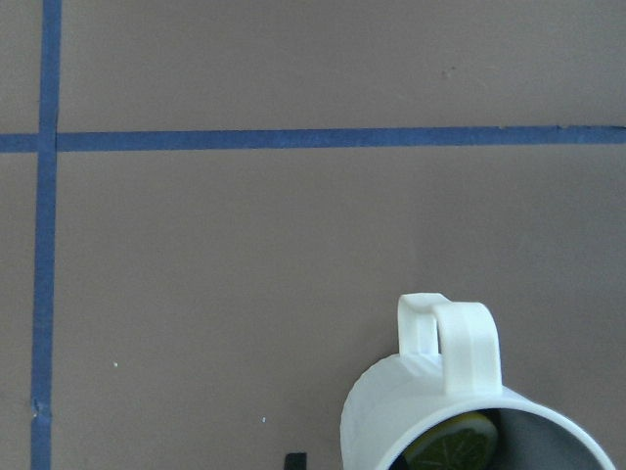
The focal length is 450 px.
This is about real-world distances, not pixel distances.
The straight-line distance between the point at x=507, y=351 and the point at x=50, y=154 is 253 mm.
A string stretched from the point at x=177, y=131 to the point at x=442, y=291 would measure 159 mm.
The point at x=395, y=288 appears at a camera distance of 232 mm.
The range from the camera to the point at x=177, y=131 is 234 mm.
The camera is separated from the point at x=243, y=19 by 240 mm.
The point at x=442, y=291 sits 232 mm from the camera.
